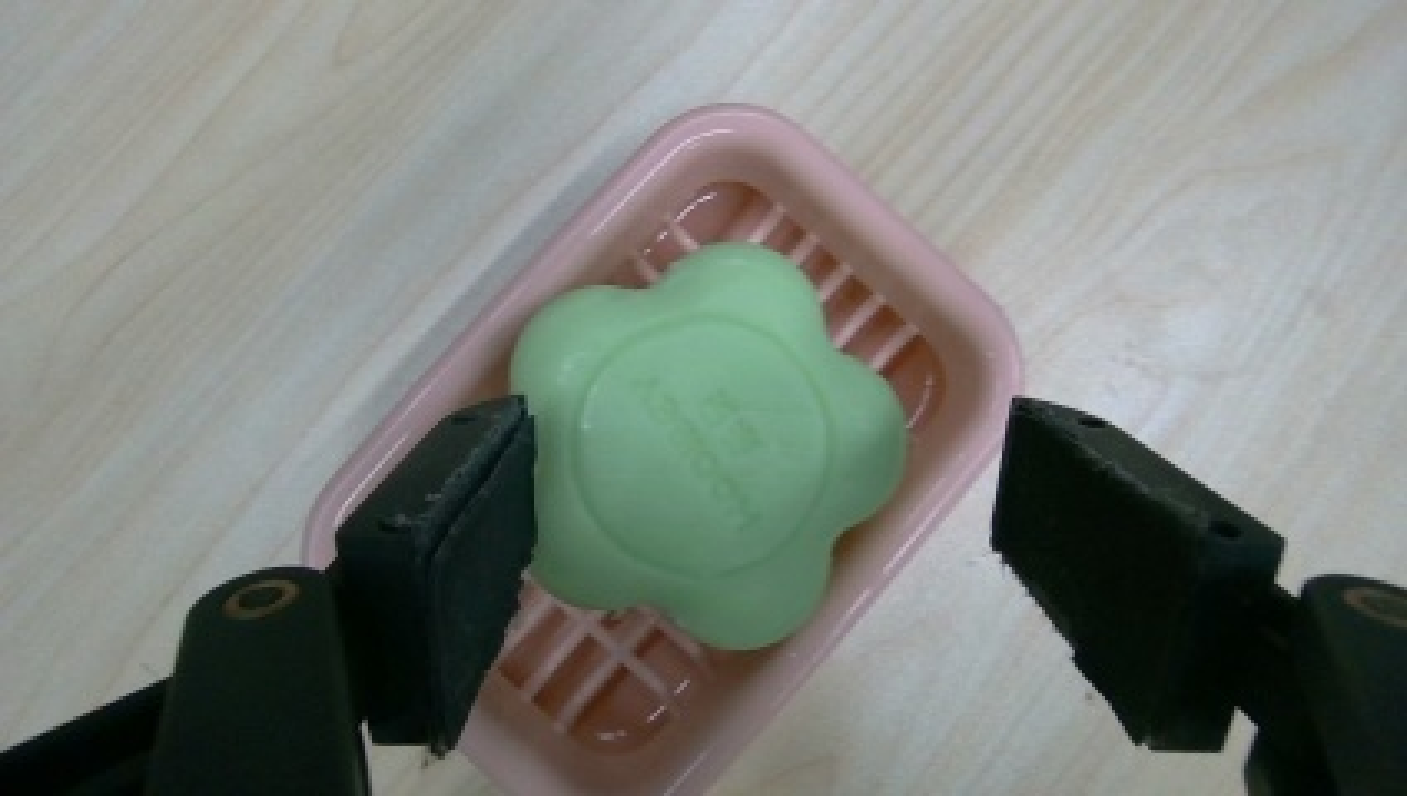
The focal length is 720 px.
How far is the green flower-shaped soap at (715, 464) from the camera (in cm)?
11.2
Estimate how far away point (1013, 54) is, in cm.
16.6
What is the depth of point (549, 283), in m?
0.131
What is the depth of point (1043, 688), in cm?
16.0
